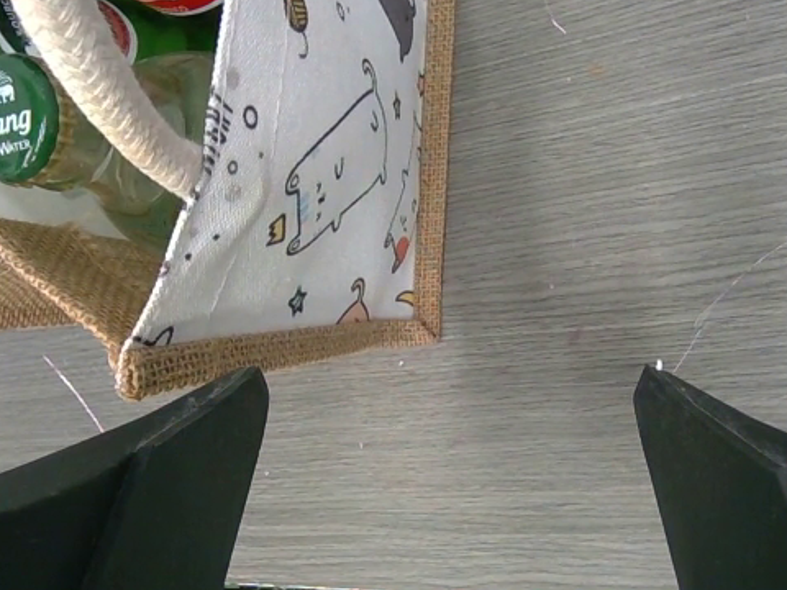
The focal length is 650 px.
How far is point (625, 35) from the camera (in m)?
0.26
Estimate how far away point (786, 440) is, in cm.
9.9
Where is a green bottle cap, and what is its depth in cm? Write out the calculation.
Pixel: (10, 102)
Edge pixels: (9, 54), (9, 182)
Apparent span = 182 - 54 = 128 px
Physical span ~ 2.6 cm
Depth = focal length * physical span / apparent span = 650 * 2.6 / 128 = 13.2 cm
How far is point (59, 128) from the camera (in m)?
0.13
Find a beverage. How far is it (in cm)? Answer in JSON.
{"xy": [25, 131], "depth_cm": 13.3}
